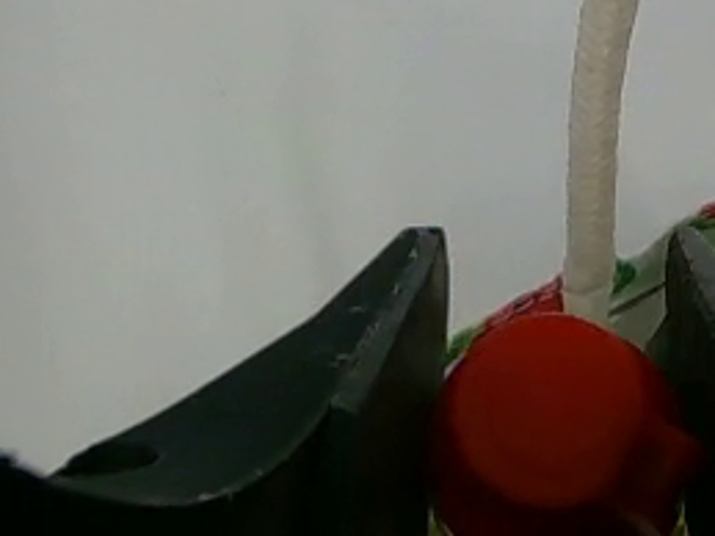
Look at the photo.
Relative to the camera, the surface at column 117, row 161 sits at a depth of 17.2 in.
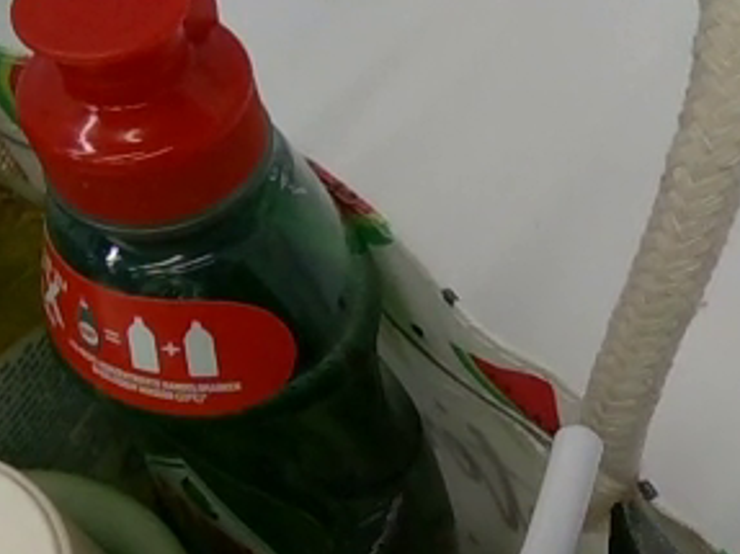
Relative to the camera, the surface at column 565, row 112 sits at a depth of 15.1 in.
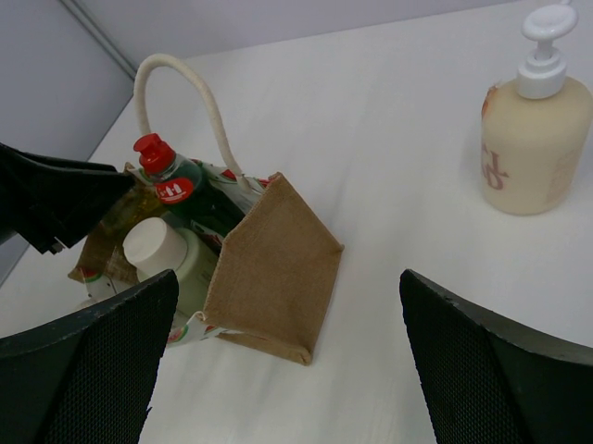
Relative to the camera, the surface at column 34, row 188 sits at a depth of 10.8 in.
